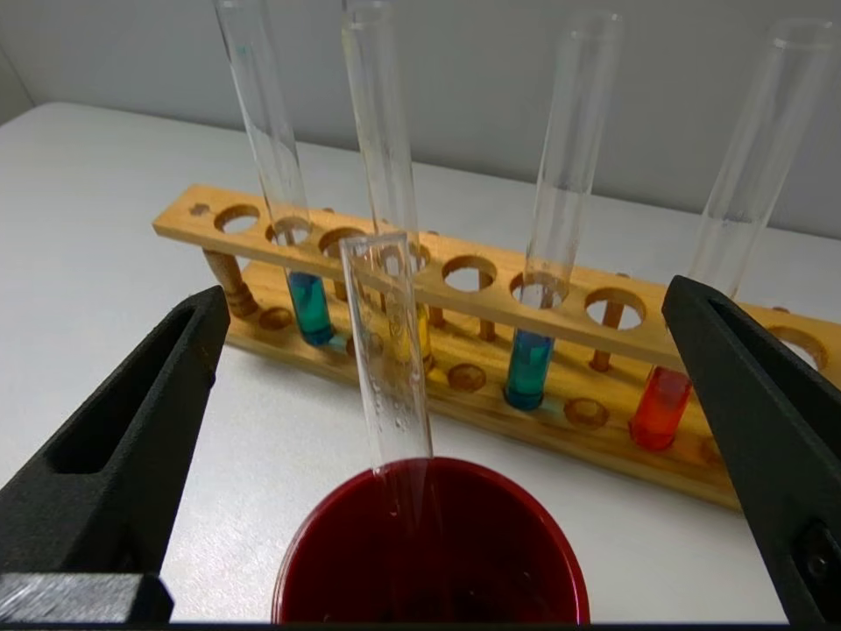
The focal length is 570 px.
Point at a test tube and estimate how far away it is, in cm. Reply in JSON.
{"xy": [290, 200], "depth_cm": 24.7}
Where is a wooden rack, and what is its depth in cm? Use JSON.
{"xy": [578, 421], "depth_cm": 26.9}
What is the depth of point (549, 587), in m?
0.161
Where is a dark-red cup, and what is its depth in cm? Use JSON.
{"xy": [492, 566], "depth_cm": 19.1}
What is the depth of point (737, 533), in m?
0.239
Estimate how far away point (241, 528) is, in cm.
25.9
